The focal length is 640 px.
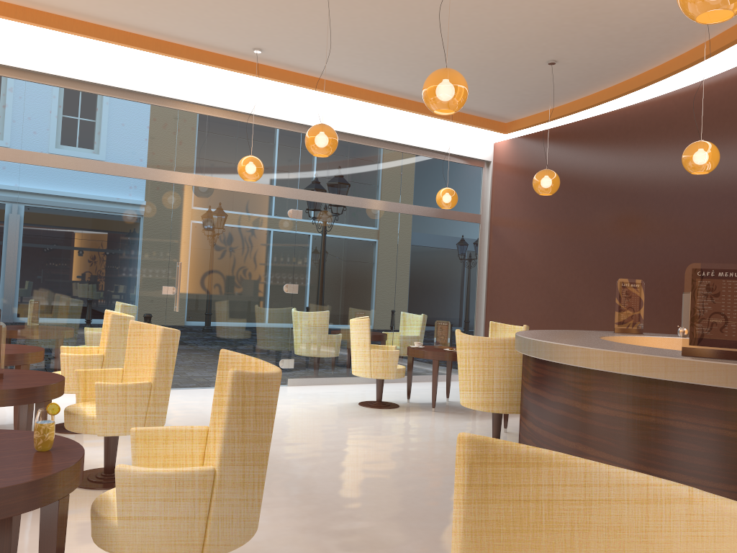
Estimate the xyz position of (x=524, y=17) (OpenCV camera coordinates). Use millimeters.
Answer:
(1485, -2466, 6083)

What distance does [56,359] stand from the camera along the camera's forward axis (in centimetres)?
709

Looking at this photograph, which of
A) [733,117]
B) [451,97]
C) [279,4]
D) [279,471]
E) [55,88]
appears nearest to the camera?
[451,97]

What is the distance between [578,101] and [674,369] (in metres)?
6.50

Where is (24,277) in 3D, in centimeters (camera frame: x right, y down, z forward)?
(-373, 1, 693)

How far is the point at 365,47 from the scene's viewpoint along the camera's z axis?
277 inches

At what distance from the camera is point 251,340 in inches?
325

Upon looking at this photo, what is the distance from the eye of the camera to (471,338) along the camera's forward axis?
5470 mm

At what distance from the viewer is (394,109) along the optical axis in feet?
29.3

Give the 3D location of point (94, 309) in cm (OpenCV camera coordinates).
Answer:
(-313, 37, 729)

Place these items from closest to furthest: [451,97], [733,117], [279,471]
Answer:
[451,97] → [279,471] → [733,117]

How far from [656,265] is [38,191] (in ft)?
23.0

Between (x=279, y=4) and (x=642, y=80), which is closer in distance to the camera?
(x=279, y=4)

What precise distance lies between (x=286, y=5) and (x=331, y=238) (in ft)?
11.3

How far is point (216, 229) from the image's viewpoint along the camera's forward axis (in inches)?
315

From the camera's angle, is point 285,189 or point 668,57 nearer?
point 668,57

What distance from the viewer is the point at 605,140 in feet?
27.1

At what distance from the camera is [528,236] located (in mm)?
9424

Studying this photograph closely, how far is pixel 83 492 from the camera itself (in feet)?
12.7

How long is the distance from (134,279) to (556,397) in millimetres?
5637

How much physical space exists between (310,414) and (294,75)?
4.16m

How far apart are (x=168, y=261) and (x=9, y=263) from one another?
1.68m
